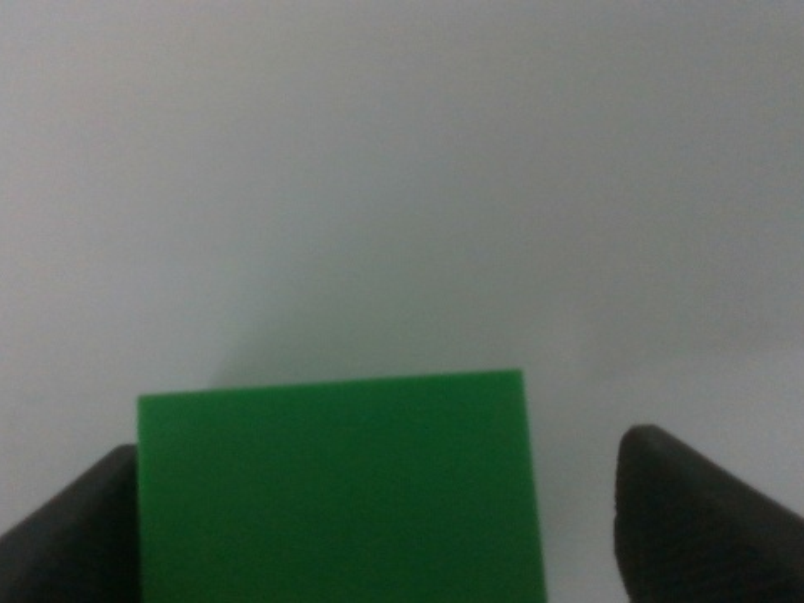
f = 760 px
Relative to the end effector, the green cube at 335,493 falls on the left.
